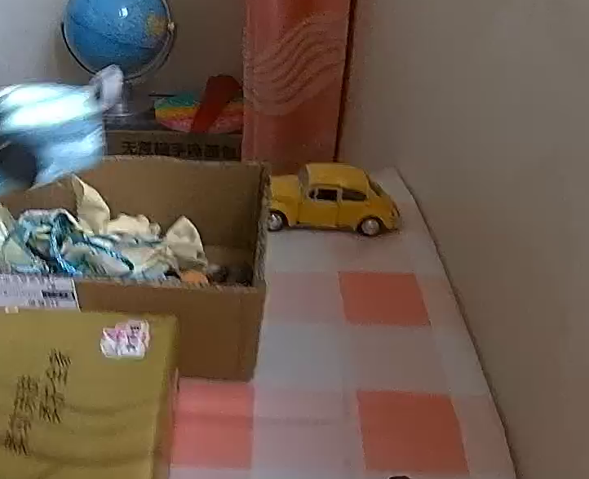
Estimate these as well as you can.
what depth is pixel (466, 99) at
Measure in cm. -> Maybe 42.1 cm.
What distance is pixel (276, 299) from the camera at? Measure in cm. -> Pixel (276, 299) sits about 38.6 cm away.
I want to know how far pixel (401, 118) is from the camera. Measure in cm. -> Around 59.6 cm.
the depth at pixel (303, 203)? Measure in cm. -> It's 45.4 cm away.
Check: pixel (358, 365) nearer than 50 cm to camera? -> Yes.
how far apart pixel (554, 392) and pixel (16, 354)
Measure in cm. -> Roughly 25.0 cm in a straight line.
